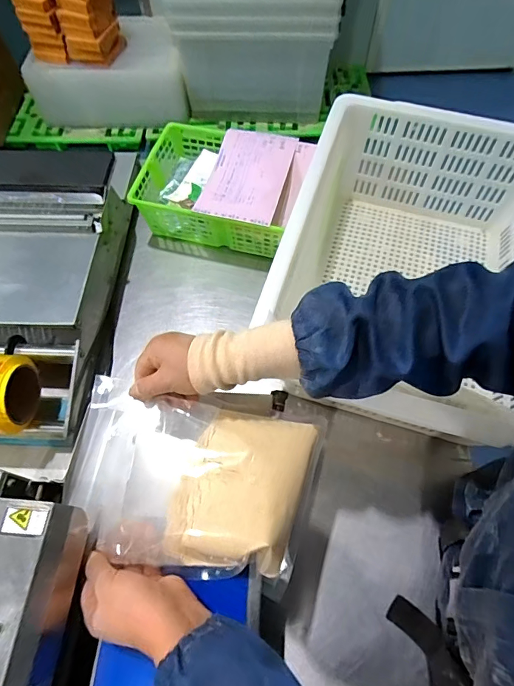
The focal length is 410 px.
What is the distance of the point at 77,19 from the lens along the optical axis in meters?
1.527

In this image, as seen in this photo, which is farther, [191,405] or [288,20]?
[288,20]

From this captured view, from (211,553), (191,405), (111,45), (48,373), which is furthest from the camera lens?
(111,45)

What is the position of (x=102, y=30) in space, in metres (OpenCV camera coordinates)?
(-0.605, -1.224, 1.590)

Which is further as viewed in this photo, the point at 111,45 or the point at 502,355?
the point at 111,45

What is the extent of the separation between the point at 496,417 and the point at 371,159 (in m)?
0.517

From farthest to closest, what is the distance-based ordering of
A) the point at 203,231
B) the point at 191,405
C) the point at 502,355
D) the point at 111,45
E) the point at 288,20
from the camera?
1. the point at 111,45
2. the point at 288,20
3. the point at 203,231
4. the point at 191,405
5. the point at 502,355

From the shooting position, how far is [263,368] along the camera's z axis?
14.68 inches

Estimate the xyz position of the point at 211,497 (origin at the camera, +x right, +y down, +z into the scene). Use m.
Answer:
(-0.043, 0.144, 0.379)

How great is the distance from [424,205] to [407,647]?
0.706 m

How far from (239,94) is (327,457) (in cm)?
171.8

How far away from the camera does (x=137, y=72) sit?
1.723 meters

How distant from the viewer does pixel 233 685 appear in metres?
0.268

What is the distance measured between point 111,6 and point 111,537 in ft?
6.285

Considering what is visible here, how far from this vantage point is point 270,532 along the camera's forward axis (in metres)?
0.370

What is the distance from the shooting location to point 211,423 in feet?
1.350

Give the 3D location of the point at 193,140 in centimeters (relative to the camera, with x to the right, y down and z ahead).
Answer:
(-12.4, -39.4, 79.2)

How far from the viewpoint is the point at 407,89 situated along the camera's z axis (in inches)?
82.43

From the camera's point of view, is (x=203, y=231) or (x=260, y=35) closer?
(x=203, y=231)

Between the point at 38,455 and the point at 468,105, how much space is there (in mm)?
2445

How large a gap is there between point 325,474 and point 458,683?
0.259 metres

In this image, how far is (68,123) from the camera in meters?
1.921

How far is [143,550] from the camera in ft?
1.235
